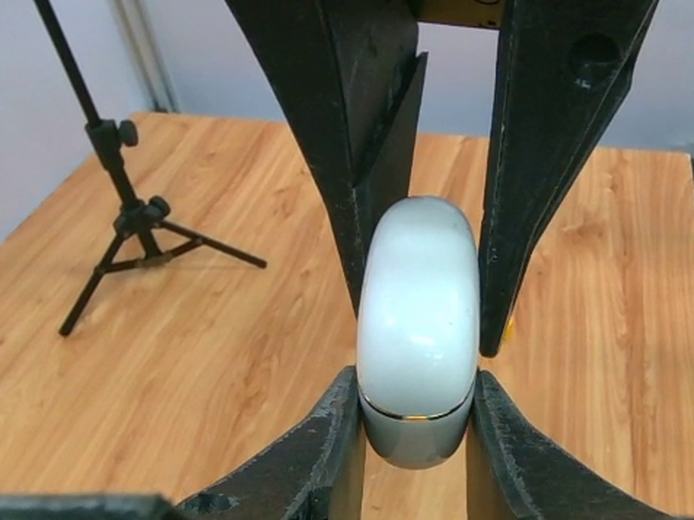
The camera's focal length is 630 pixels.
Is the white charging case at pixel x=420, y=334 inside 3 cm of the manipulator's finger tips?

Nope

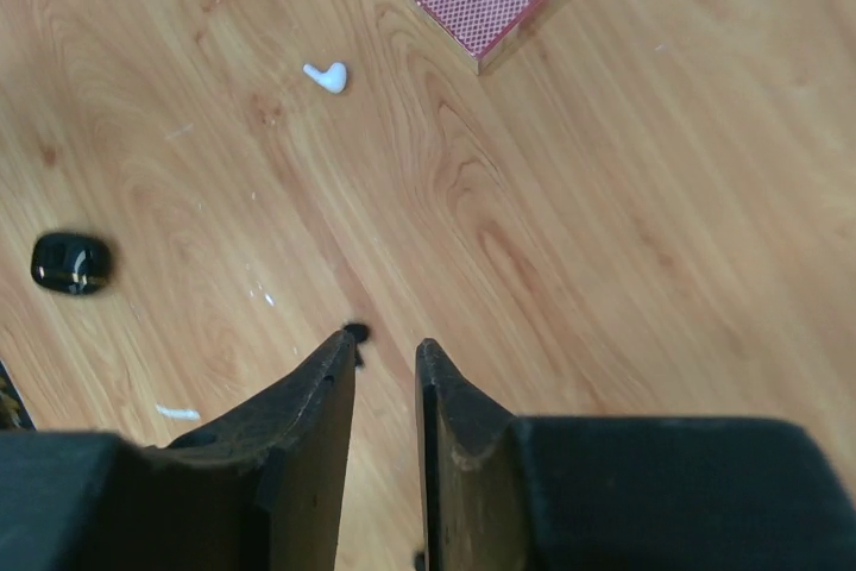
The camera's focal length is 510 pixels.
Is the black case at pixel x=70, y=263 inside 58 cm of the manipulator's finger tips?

Yep

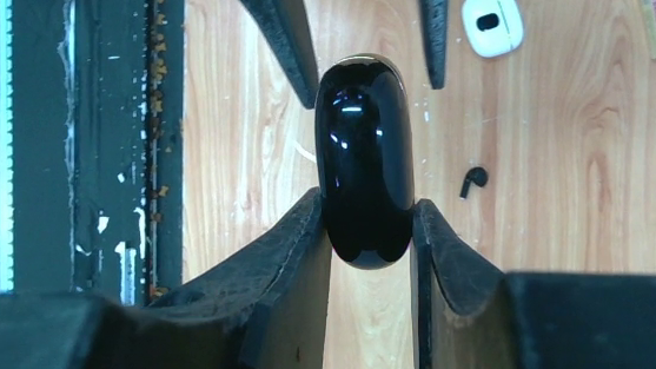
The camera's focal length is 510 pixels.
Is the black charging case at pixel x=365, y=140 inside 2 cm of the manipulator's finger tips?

Nope

